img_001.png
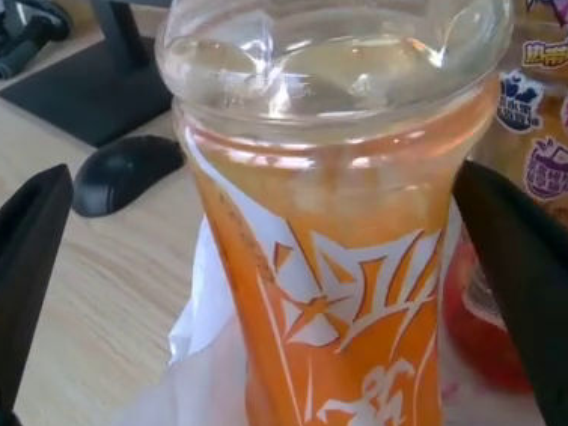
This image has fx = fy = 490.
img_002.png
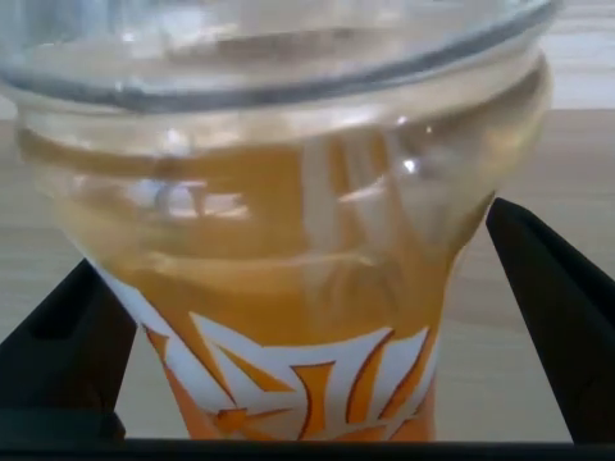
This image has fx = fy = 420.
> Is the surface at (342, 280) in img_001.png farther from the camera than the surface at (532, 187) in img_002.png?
no
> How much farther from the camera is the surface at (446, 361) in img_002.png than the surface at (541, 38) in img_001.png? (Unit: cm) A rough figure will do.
6cm
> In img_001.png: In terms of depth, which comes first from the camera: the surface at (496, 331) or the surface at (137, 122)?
the surface at (496, 331)
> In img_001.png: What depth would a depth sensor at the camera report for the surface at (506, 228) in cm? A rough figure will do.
about 10cm
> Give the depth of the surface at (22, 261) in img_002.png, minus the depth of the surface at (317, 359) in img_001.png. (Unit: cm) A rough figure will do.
16cm
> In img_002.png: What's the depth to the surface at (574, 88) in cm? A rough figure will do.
about 37cm
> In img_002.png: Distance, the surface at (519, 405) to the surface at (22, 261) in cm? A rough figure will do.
about 31cm
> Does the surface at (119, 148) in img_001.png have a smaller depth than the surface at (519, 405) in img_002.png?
no
